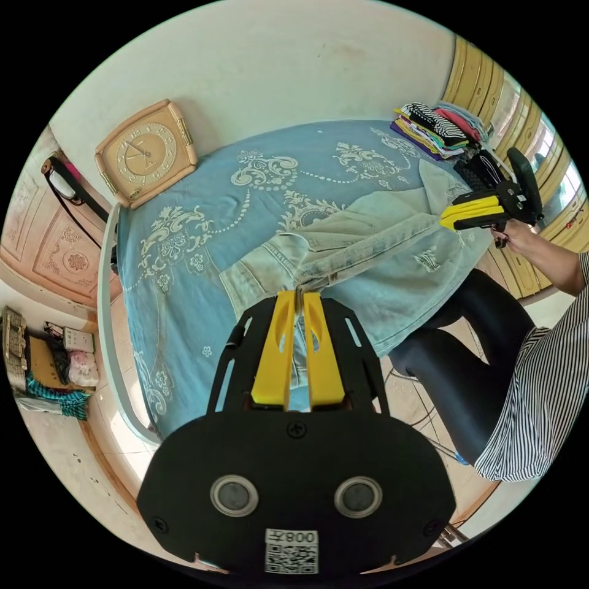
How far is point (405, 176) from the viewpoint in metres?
0.462

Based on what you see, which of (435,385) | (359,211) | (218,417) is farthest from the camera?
(359,211)

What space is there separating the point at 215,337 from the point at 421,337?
455mm

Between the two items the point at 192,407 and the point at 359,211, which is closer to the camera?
the point at 192,407

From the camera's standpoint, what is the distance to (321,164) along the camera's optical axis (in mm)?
465

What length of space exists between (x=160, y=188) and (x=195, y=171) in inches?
5.91

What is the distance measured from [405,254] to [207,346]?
48.5cm

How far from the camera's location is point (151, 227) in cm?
41.1

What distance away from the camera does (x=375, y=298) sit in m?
0.318

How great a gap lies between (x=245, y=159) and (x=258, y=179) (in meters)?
0.152

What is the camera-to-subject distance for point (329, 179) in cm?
44.3

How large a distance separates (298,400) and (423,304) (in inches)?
12.55

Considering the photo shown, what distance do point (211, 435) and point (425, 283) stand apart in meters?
0.435

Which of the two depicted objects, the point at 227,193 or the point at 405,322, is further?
the point at 227,193

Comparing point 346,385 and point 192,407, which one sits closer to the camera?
point 346,385

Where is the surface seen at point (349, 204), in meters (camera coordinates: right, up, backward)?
(0.145, 0.257, -0.413)

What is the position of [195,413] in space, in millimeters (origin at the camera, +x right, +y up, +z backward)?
(-205, -233, -270)

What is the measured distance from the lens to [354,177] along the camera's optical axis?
449 mm

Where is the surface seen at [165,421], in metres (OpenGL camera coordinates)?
(-0.291, -0.273, -0.257)

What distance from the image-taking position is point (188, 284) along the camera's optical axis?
353mm

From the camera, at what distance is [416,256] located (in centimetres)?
35.7

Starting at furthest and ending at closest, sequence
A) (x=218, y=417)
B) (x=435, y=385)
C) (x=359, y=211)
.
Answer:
(x=359, y=211) → (x=435, y=385) → (x=218, y=417)

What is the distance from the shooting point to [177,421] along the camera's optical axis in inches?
10.26
